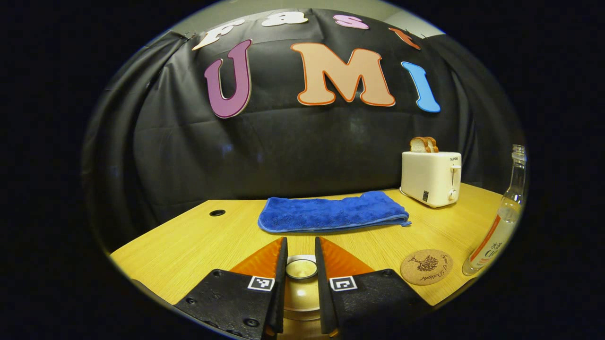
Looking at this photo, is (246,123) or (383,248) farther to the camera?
(246,123)

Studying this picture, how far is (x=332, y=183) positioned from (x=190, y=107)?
0.670 m

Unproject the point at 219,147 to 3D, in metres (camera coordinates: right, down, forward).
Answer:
(-0.303, -0.112, 0.491)

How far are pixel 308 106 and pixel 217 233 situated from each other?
48.1 centimetres

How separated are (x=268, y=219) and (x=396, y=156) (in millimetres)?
479

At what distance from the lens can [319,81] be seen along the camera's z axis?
401mm

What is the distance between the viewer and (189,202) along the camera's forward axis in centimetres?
51.2

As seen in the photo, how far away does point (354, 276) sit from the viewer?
6.9cm

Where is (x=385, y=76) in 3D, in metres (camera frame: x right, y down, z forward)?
(0.317, -0.418, 0.389)

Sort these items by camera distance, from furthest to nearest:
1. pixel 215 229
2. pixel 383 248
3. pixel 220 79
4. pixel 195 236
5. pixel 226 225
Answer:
1. pixel 220 79
2. pixel 226 225
3. pixel 215 229
4. pixel 195 236
5. pixel 383 248

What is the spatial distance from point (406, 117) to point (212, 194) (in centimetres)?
83.4

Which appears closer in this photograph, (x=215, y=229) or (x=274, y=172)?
(x=215, y=229)

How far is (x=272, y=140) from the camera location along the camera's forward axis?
1.556 ft

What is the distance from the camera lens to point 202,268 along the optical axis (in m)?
0.157

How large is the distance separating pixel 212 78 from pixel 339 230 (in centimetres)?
70.0

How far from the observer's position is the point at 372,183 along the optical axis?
1.642 ft

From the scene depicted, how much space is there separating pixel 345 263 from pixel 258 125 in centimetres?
48.2

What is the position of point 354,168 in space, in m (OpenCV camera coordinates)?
(0.178, -0.021, 0.486)

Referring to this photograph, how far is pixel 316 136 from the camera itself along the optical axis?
1.518 ft

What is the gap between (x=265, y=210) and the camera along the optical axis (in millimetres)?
359

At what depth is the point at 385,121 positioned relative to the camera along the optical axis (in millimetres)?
434

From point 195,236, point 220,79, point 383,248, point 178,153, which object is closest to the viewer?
point 383,248

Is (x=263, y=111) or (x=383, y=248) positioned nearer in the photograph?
(x=383, y=248)
